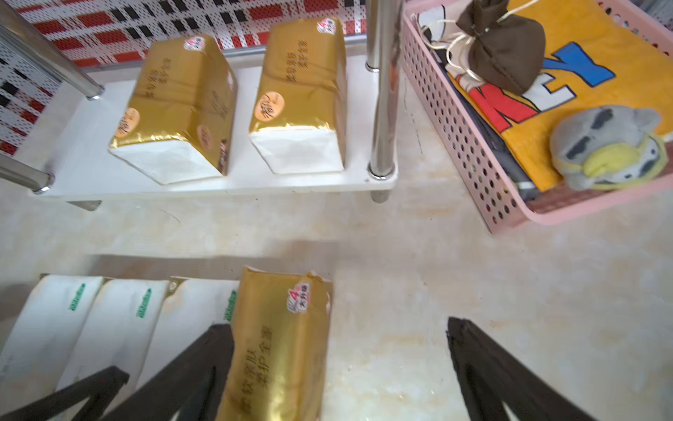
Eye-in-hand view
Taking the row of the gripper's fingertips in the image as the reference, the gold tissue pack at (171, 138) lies above it.
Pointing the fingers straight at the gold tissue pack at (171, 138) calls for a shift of 16.5 cm left and 4.1 cm up.
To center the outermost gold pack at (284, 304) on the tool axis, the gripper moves 5.0 cm left and 8.0 cm down.
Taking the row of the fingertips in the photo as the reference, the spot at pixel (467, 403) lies below it.
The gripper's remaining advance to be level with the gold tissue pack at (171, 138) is 17.0 cm.
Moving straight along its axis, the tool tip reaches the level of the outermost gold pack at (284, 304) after 9.1 cm.
